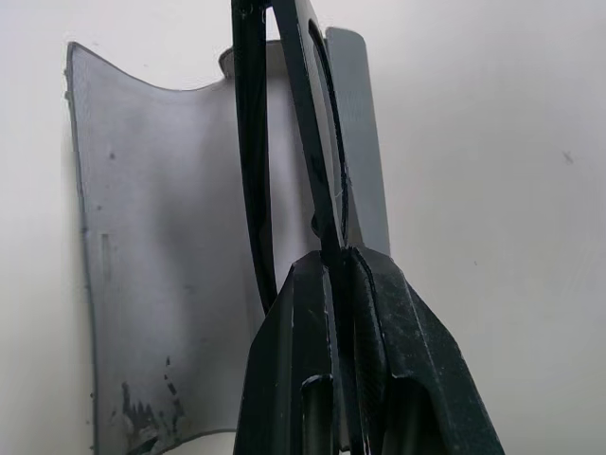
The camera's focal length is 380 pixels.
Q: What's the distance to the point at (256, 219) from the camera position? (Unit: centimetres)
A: Approximately 11.0 cm.
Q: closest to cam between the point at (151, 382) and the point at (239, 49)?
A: The point at (239, 49) is nearer.
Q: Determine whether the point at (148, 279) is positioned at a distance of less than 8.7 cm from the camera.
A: nope
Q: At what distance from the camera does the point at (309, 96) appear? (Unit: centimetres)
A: 7.9 cm.
